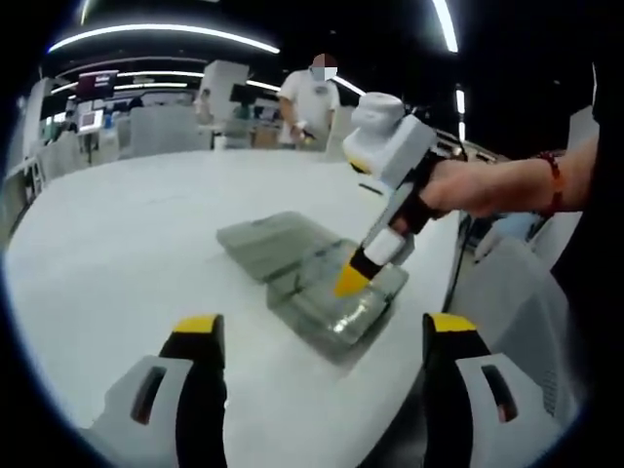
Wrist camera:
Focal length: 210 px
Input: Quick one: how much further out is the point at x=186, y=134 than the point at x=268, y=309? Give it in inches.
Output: about 28.1 inches
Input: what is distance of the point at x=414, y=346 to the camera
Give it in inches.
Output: about 8.4 inches
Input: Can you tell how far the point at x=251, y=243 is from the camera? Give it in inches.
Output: about 11.4 inches
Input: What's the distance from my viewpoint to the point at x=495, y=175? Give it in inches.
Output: about 5.1 inches
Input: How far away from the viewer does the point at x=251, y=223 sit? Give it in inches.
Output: about 12.5 inches
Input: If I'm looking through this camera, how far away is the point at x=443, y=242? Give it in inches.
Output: about 21.2 inches
